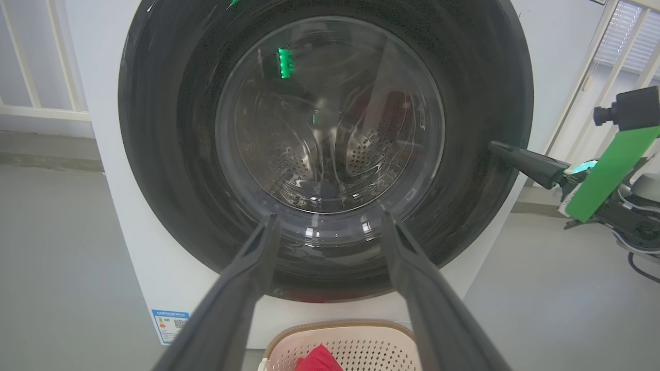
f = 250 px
the door near <165, 154> depth from viewpoint (centimeters): 29.5
how much farther the washer near <152, 254> is than point <287, 28> (centimeters): 13.5
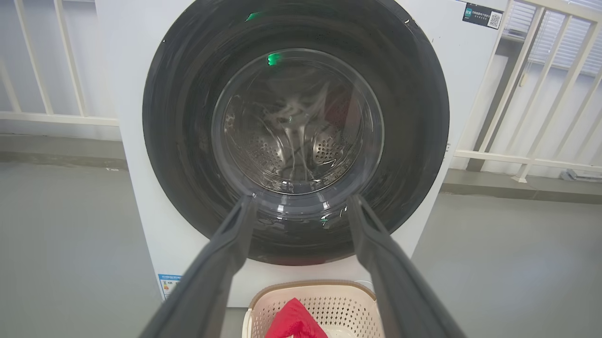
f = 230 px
the door near <178, 140> depth from viewpoint (centimeters): 36.8
how much farther point <494, 200> is than point <146, 196> (centimeters): 98.1
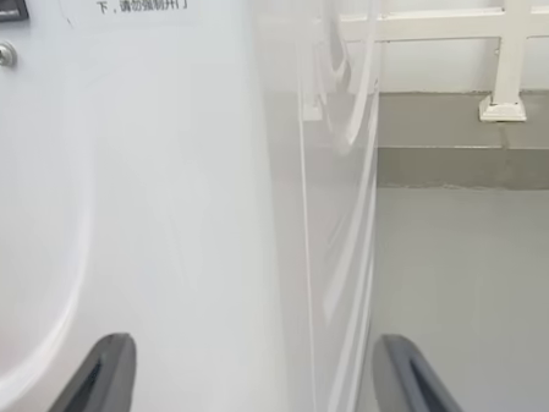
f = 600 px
point <324, 257> depth from viewpoint (centimeters): 33.2
how much farther point <484, 183> is than point <188, 248> (centimeters): 82.6
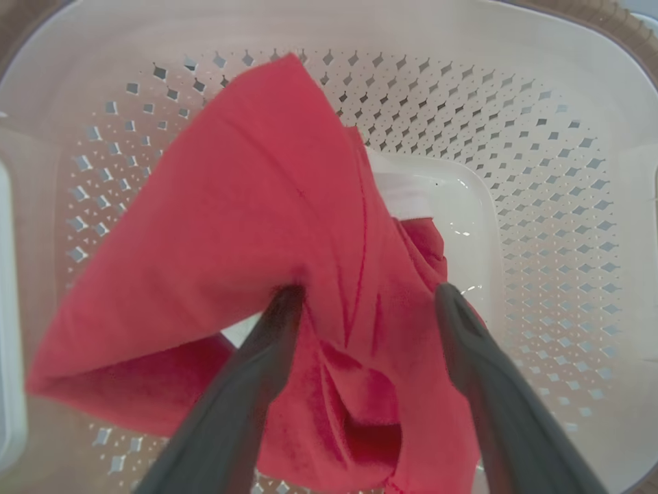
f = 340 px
point <563, 356> depth from viewpoint (centimeters): 16.3
how much farther point <308, 47> is than point <35, 452> (centimeters): 4.9
